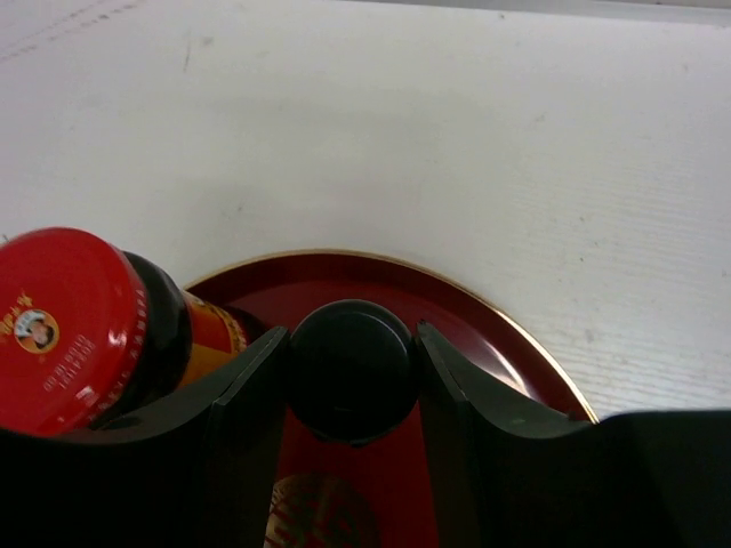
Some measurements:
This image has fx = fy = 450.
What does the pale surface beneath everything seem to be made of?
Painted or laminated wood
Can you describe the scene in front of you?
I'm looking down at a pale, slightly marked surface with a round red tray on it. A jar with a red lid is on the left, and my gripper's dark fingers are around a dark, rounded object in the middle.
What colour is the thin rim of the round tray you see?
Gold
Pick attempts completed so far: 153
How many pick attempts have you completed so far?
I have completed 153 pick attempts so far.
distance from camera to point (203, 24) (m)?
0.340 m
Could you work out the distance between the red-lidded jar located at (69, 325) and point (260, 82) (m)?
0.243 m
Depth of the spot located at (348, 368) from the viewer (m)?
0.134 m
